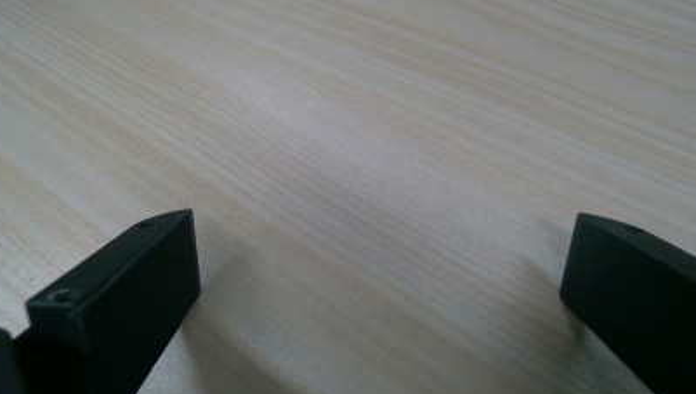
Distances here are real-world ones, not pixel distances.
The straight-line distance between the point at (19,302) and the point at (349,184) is 9 cm.
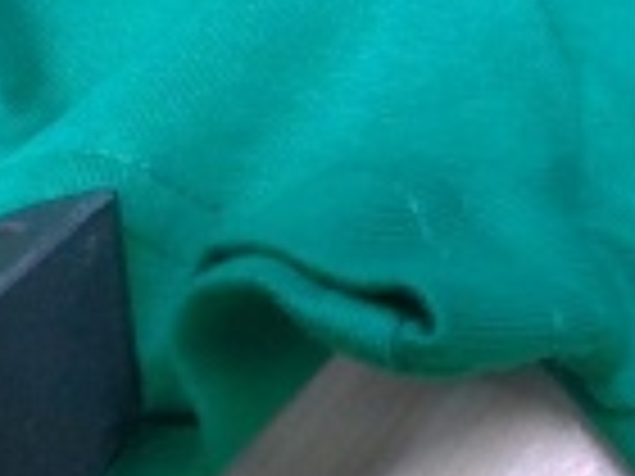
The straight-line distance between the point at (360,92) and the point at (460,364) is 3 cm.
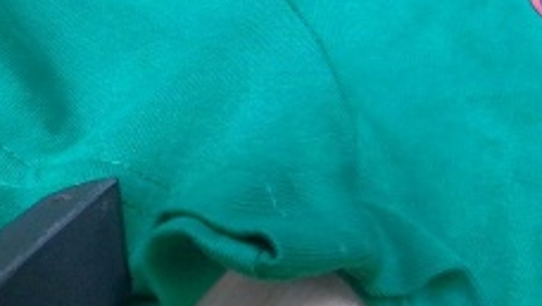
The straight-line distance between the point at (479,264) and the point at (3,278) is 7 cm.
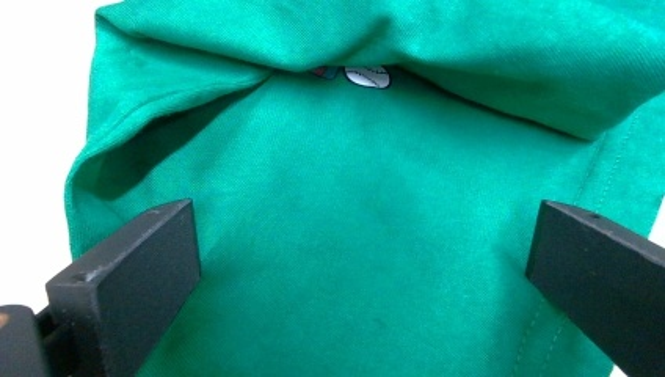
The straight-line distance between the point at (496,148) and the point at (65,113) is 15 cm.
